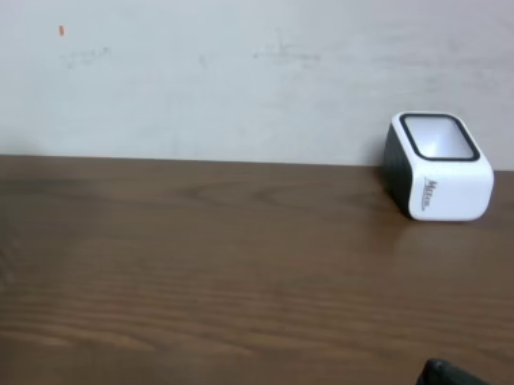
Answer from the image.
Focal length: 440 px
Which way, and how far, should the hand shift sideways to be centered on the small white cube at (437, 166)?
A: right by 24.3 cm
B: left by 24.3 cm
A: right by 24.3 cm
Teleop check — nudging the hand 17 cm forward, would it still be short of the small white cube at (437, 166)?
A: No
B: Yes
B: Yes
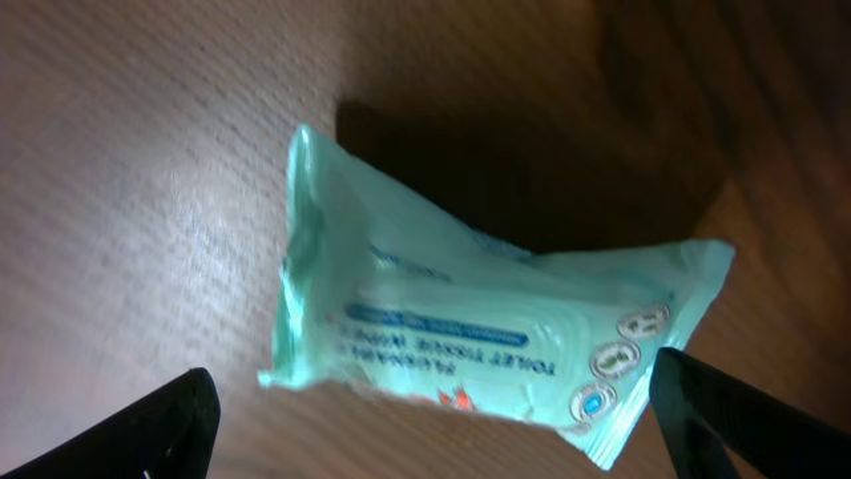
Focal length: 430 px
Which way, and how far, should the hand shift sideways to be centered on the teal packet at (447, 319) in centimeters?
right by 0.6 cm
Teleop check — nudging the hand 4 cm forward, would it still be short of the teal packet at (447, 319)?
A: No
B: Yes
A: No
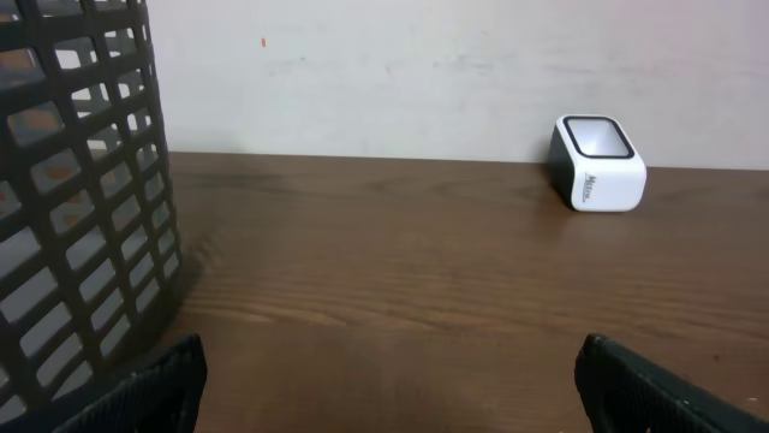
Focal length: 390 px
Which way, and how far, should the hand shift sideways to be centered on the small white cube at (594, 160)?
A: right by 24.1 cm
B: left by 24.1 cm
A: right by 24.1 cm
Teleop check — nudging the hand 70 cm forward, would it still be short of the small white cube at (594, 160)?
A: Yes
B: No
B: No
